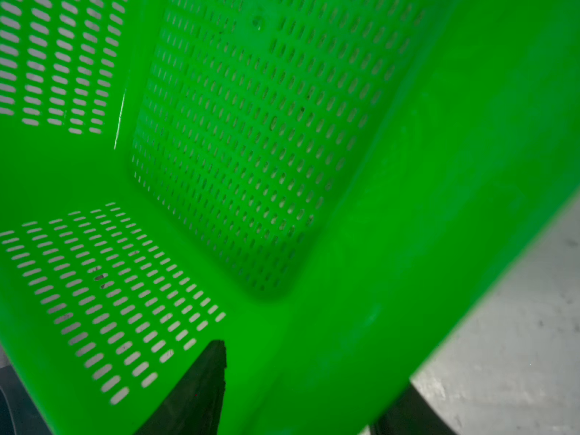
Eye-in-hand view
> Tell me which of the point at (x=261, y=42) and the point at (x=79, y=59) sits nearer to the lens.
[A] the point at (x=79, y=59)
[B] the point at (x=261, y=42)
B
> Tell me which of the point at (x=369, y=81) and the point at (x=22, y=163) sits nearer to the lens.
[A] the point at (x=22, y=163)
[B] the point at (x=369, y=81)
B
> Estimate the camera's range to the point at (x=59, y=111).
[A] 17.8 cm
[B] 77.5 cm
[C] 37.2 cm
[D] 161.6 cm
A
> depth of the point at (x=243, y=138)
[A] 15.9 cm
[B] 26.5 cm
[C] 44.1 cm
A
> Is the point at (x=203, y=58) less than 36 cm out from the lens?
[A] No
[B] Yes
B
